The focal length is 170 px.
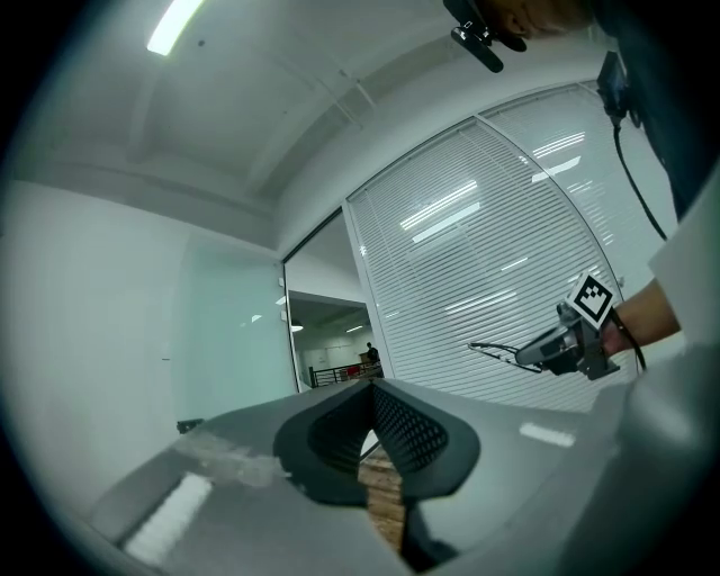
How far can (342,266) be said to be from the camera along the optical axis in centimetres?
280.9

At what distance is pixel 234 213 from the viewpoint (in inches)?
55.53

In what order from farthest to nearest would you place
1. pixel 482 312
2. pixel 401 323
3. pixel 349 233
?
pixel 349 233, pixel 401 323, pixel 482 312

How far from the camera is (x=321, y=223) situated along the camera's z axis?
4.285 feet

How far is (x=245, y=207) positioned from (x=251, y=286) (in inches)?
39.08

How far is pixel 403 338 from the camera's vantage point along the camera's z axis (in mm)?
791

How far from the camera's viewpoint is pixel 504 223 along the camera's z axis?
0.61m

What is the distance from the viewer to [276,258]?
1569 mm

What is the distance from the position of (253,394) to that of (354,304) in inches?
79.82

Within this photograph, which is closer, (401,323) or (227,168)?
(401,323)

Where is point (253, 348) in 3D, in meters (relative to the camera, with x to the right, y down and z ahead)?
(-0.799, 0.435, 1.093)

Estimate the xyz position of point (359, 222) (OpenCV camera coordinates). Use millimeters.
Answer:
(-16, -447, 1080)

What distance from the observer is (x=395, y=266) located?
0.88 meters

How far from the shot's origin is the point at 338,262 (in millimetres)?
2747

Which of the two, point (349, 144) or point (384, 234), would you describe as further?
point (349, 144)

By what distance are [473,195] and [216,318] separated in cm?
172.6

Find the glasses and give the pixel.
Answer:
(491, 349)

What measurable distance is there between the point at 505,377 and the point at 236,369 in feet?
4.93
